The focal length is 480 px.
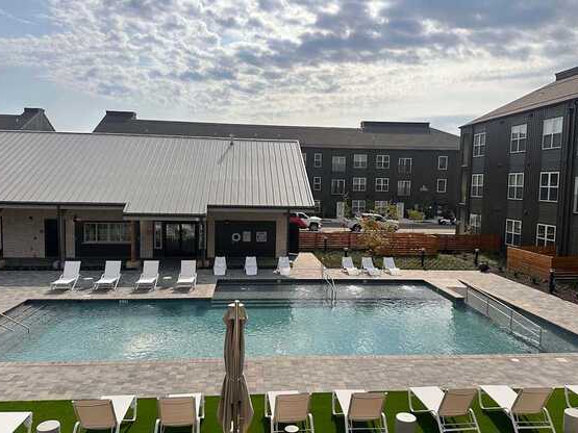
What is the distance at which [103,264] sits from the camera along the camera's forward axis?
2296 centimetres

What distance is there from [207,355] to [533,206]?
22157 mm

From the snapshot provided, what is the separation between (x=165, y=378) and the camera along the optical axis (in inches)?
406

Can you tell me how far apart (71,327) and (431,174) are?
48.1 meters

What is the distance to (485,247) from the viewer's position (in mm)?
30135

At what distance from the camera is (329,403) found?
922 cm

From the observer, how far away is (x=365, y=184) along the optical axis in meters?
55.4

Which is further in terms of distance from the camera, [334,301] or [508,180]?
[508,180]

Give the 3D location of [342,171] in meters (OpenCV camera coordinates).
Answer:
(6.18, -5.27, 55.20)

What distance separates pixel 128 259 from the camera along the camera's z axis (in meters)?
24.4

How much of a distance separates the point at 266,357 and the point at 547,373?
261 inches

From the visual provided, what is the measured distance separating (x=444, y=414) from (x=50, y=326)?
40.0ft

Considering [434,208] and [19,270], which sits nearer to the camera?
[19,270]

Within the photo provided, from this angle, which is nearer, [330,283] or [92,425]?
[92,425]

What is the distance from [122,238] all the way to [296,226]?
10129 millimetres

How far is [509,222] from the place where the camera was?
2955 centimetres

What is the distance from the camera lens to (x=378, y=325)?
1565 centimetres

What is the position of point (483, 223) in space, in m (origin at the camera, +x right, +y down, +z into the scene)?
(13.23, 0.46, 32.09)

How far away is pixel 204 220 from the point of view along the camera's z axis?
22.3 m

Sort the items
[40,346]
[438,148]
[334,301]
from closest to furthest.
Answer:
[40,346] → [334,301] → [438,148]

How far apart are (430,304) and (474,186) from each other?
1789 centimetres

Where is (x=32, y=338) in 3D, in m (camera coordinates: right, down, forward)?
(-7.36, 3.52, 13.78)

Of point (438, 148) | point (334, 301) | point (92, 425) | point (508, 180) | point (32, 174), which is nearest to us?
point (92, 425)
